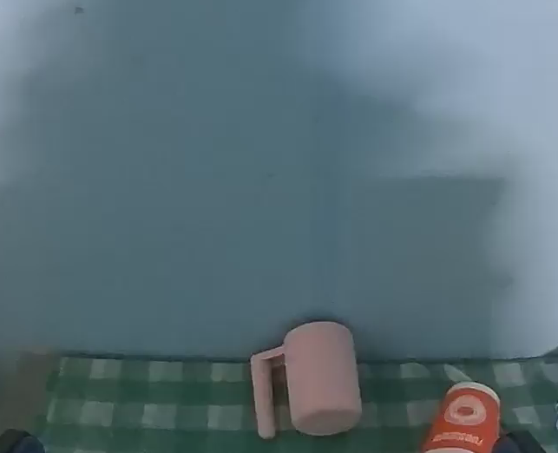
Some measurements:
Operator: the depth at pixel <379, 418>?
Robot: Approx. 521 millimeters
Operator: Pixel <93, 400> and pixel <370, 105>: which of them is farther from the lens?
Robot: Pixel <93, 400>
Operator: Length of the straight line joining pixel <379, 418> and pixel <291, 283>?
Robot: Approx. 173 millimeters
